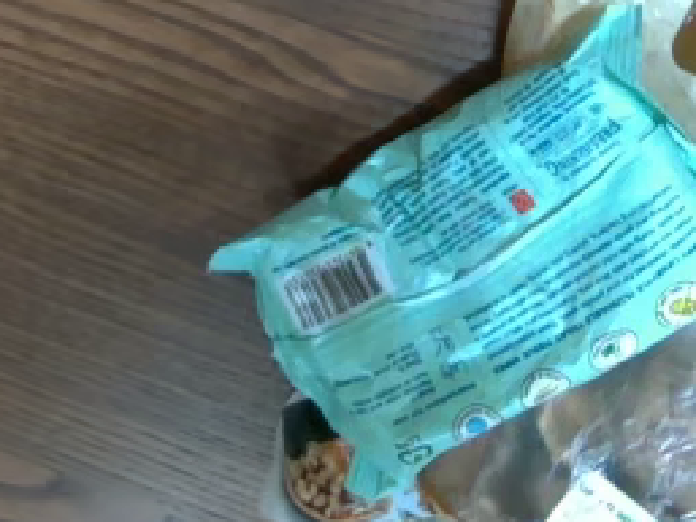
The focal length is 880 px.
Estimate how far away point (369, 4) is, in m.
0.253
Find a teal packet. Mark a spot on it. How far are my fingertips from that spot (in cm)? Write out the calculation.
Where the fingertips would meet: at (321, 470), depth ≈ 9.5 cm
Teal packet: at (534, 233), depth ≈ 21.4 cm
Ahead = object depth - fingertip depth = 21.4 - 9.5 = 11.9 cm
Right of the fingertips ≈ 5.1 cm
Down from the fingertips ≈ -1.6 cm
Distance = sqrt(ahead^2 + right^2 + down^2) = sqrt(11.9^2 + 5.1^2 + (-1.6)^2) = 13.0 cm
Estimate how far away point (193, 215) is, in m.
0.268
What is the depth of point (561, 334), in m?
0.212
